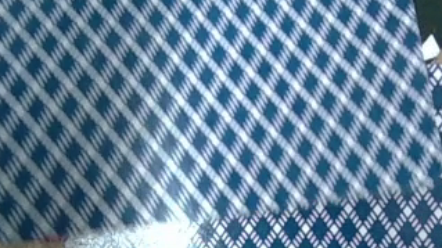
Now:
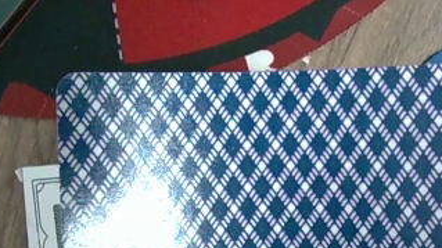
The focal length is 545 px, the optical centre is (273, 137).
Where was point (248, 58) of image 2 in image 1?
hidden
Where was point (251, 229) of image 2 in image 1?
moved
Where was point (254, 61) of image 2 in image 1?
hidden
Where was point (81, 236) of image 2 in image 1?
moved
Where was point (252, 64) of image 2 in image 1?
hidden
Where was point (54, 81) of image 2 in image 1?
hidden
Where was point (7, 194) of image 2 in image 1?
out of view
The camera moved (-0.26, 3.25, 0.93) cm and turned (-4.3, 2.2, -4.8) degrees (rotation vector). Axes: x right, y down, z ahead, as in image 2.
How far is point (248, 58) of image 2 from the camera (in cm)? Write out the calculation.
Same point in image 1: hidden, so can't triangulate
Estimated depth ≈ 26.0 cm
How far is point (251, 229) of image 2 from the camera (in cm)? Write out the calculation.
Same point in image 1: it moved, so can't triangulate
Estimated depth ≈ 7.3 cm
